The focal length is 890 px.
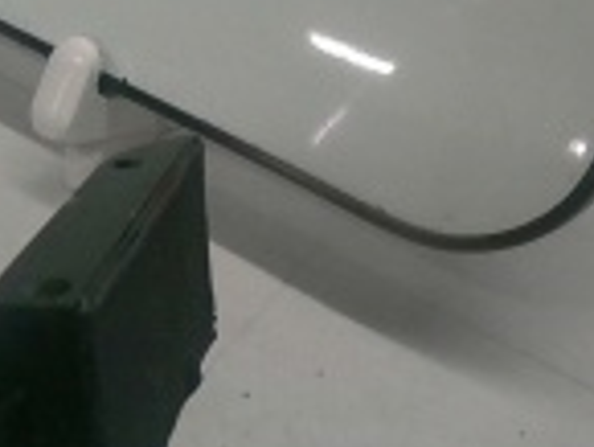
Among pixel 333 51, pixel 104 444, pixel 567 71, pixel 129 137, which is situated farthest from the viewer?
pixel 129 137

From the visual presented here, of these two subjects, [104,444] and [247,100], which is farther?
[247,100]

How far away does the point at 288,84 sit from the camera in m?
0.175

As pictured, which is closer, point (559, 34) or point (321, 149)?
point (559, 34)

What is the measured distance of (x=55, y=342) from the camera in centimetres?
7.2

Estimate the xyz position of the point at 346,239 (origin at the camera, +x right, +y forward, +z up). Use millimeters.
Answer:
(11, 200, -3)

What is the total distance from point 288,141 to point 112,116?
4.9 cm

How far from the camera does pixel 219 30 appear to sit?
18.2 cm

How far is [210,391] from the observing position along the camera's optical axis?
0.588ft

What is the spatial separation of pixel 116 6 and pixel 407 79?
0.231 feet

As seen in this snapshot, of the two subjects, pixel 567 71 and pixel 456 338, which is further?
pixel 456 338

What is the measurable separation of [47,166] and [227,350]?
71 millimetres

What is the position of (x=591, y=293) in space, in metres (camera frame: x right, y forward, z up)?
(0.063, 0.186, -0.015)

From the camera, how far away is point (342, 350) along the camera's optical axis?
7.20 inches

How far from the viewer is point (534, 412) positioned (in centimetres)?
17.0

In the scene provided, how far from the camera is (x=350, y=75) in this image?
0.168 m

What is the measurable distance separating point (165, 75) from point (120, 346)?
0.393 feet

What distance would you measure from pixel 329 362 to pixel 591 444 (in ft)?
0.173

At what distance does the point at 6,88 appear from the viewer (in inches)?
9.49

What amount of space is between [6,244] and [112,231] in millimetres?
134

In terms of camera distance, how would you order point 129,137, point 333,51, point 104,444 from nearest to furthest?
1. point 104,444
2. point 333,51
3. point 129,137

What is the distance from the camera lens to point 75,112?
19.6 centimetres

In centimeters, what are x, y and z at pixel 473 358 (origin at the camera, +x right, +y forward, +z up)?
(3.6, 17.9, -2.7)
